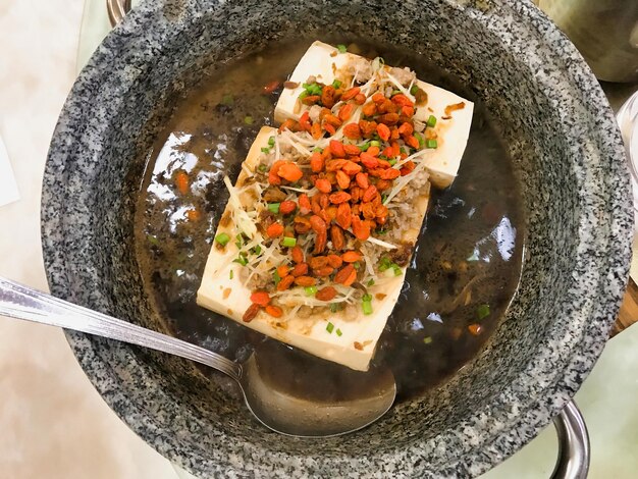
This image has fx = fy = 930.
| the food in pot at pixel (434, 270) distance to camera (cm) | 48 |
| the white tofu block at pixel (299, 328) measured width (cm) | 9 |
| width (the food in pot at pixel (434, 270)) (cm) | 20 |
